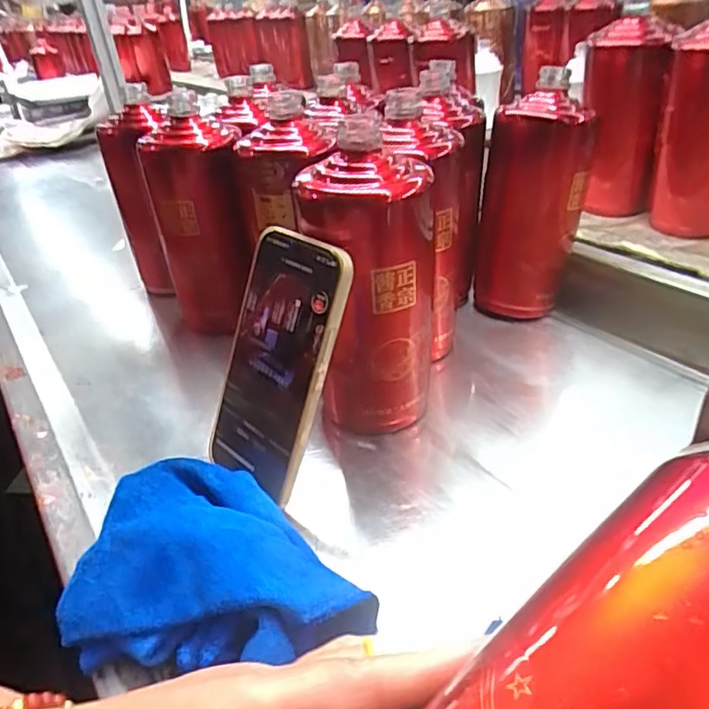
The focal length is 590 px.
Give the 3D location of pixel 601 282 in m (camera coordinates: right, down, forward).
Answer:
(0.217, -0.063, 0.520)

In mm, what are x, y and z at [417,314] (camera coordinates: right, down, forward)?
(39, -25, 364)

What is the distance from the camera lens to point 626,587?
0.561 feet

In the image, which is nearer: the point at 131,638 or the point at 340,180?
the point at 131,638

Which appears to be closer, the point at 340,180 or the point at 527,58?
the point at 340,180

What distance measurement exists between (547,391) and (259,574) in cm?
25.6

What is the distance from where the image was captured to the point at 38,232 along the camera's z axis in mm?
1373

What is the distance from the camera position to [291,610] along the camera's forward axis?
0.828 feet

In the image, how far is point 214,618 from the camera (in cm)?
26.1

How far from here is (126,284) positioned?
4.875ft

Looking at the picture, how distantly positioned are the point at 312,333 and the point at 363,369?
0.06 m

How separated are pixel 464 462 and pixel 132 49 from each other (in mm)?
1487

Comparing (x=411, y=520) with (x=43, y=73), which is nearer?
(x=411, y=520)

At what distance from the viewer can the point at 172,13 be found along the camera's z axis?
158.7cm

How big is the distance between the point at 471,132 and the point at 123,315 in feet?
4.28

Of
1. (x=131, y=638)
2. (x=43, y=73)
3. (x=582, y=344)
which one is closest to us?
(x=131, y=638)

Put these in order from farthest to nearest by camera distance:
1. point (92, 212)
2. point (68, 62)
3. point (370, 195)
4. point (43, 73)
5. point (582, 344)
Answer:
1. point (68, 62)
2. point (43, 73)
3. point (92, 212)
4. point (582, 344)
5. point (370, 195)

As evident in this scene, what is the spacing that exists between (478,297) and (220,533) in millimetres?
348

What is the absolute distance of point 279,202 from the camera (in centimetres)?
42.4

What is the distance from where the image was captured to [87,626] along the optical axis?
0.28 metres

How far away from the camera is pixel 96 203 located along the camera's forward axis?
1240mm

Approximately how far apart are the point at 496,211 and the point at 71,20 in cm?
154.0

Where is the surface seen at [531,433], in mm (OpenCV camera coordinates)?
(121, 53, 402)
